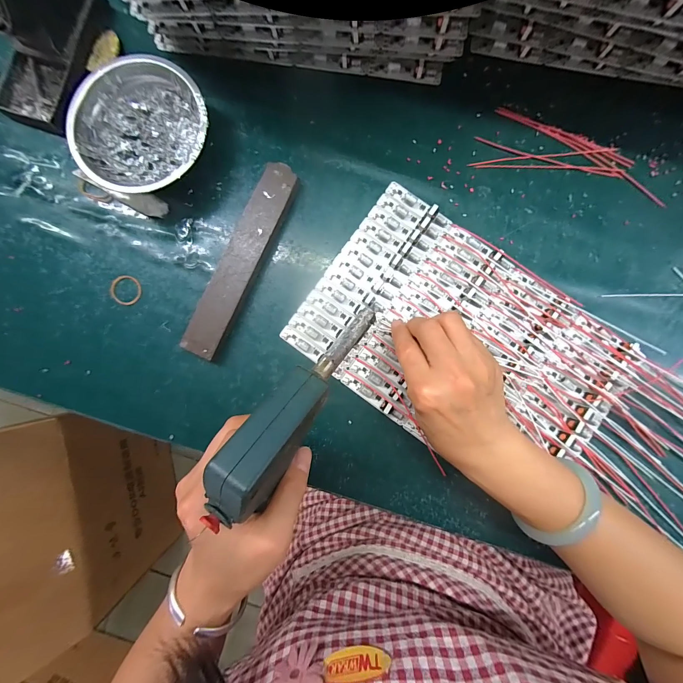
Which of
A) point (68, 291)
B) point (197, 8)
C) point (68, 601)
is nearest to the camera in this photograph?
point (197, 8)

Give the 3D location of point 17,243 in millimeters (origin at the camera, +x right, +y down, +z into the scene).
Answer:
(-345, -105, 314)

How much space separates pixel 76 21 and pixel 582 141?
514 mm

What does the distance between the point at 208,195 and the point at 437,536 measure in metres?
0.440

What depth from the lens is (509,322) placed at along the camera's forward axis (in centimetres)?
28.7

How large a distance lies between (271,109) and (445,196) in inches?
7.95

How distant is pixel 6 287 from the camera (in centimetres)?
32.9

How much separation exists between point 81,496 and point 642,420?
100.4 centimetres

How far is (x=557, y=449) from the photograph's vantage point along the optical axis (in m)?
0.275

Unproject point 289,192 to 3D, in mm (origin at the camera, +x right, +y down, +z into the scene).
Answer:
(-51, -146, 290)

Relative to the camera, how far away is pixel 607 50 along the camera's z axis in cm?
26.9

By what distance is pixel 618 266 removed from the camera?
0.290 meters

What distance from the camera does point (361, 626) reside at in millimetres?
212

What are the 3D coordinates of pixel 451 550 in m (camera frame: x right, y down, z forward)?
(0.119, 0.227, 0.321)

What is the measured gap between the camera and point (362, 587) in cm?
26.4

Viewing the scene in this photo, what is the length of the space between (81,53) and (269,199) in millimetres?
249

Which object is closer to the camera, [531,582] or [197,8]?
[197,8]

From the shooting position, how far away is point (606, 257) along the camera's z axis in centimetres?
29.0

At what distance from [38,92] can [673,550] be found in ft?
2.338

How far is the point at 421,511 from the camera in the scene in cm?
28.8

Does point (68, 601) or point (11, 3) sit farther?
point (68, 601)

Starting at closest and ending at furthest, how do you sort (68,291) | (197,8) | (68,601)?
(197,8) → (68,291) → (68,601)
